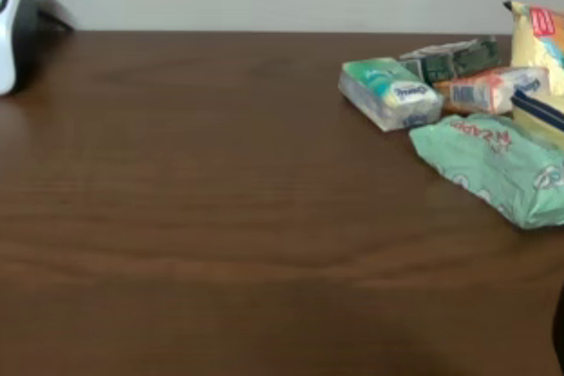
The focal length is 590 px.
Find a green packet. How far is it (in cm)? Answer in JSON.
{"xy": [510, 169], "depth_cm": 35.5}
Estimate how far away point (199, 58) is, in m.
0.566
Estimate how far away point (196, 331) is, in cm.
29.6
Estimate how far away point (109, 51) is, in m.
0.580
